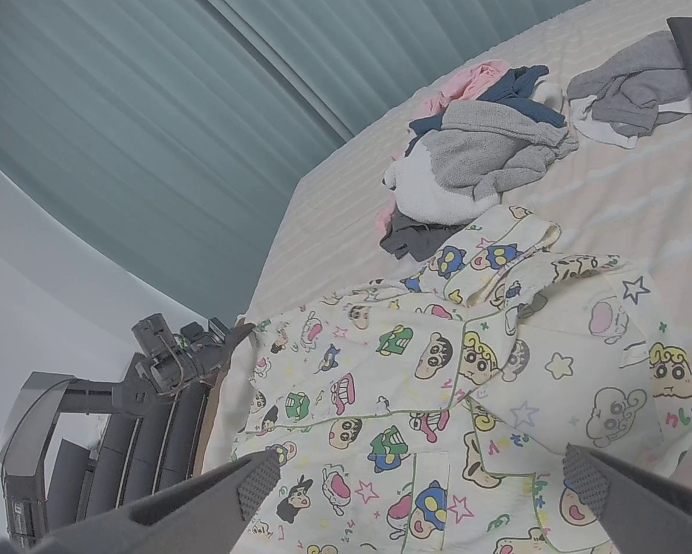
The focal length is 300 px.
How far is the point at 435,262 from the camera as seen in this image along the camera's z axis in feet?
1.13

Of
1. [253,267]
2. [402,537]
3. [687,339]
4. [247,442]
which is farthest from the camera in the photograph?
[253,267]

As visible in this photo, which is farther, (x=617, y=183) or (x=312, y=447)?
(x=312, y=447)

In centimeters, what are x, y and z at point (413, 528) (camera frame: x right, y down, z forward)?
(4.8, 21.7, 20.7)

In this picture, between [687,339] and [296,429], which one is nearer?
[687,339]

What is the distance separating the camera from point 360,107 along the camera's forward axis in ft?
4.13

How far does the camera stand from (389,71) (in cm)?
114.8

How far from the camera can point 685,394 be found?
0.11 m

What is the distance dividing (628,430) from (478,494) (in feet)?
0.42

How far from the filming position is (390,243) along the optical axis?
470 mm

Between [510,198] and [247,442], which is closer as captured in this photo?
[510,198]

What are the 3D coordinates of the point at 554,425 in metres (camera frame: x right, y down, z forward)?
(0.158, 0.115, 0.181)

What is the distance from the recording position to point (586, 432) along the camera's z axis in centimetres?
15.9

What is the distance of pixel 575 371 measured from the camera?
0.625 ft

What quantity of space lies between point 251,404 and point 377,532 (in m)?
0.39

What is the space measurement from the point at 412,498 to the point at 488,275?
0.23 m

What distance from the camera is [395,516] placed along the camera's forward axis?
22.5cm

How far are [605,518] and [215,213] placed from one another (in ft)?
6.10

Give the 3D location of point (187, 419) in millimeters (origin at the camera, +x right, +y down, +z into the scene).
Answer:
(-1027, 849, 1718)

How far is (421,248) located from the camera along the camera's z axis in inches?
16.41

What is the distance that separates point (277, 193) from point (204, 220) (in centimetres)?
47.4

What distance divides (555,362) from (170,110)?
1.71m

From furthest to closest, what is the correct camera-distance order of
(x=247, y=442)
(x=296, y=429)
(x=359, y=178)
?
(x=359, y=178) > (x=247, y=442) > (x=296, y=429)
